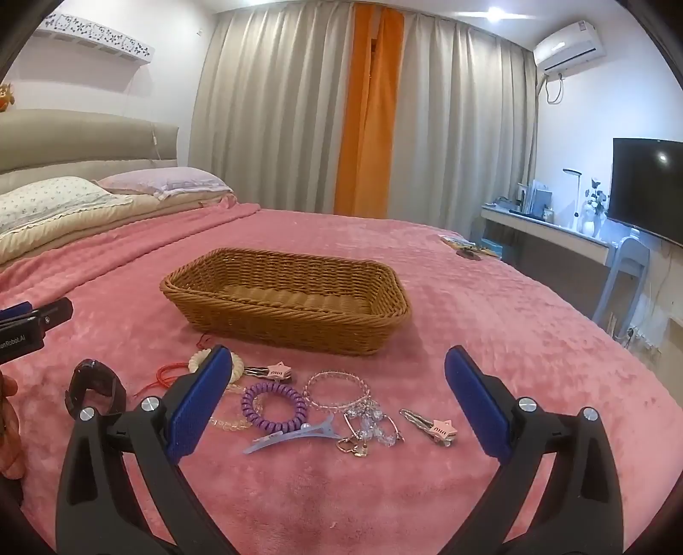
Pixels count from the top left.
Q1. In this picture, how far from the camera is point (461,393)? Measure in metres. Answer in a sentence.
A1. From the viewpoint of this photo, point (461,393) is 0.089 metres away.

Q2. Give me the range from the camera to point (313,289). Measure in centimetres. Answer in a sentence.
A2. From where the picture was taken, point (313,289) is about 40.7 centimetres away.

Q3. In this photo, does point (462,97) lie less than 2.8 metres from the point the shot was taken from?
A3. yes

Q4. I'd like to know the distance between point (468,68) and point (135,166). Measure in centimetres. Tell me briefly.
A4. Straight-line distance, point (468,68) to point (135,166): 271.6 centimetres.

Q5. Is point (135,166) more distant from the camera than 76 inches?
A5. no

